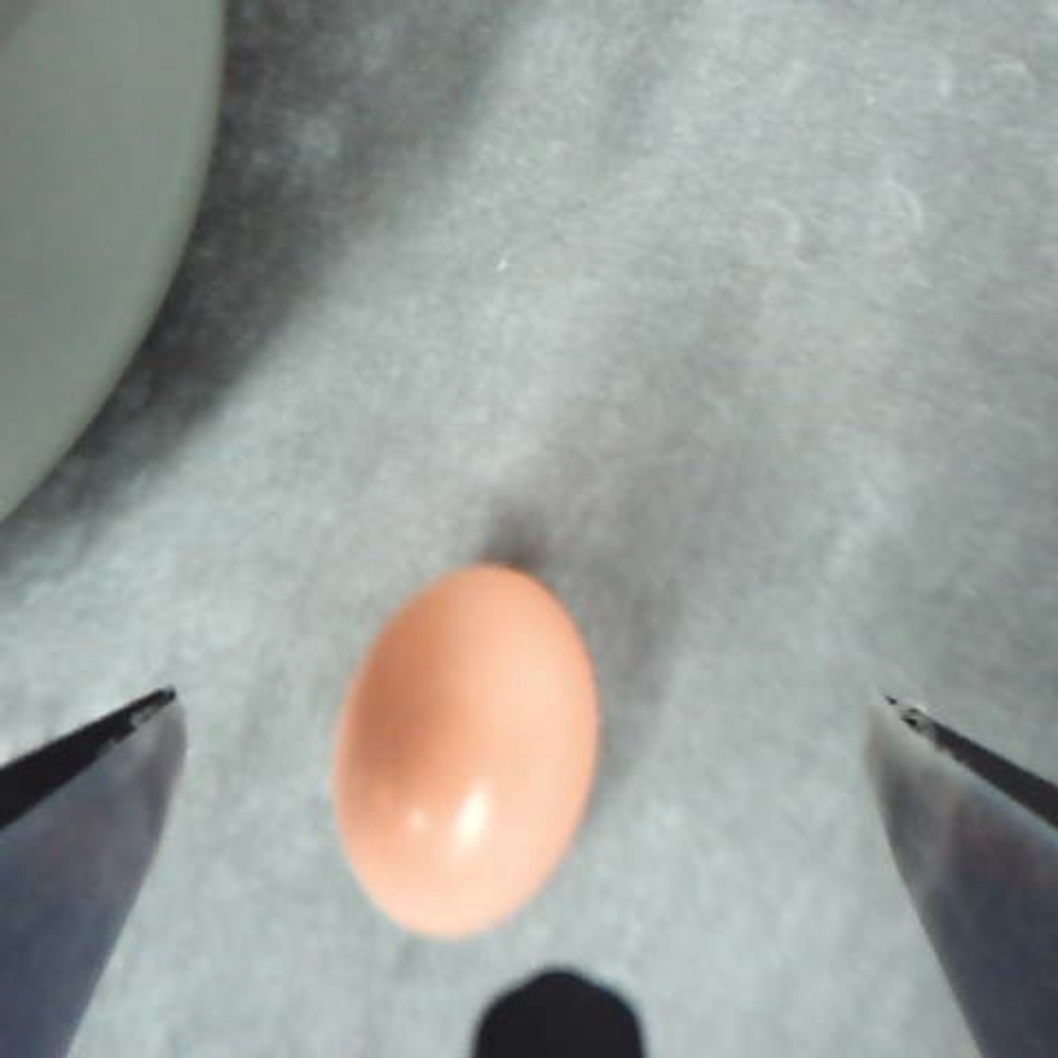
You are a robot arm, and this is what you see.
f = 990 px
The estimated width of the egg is 4 cm.
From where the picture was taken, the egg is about 15 cm away.
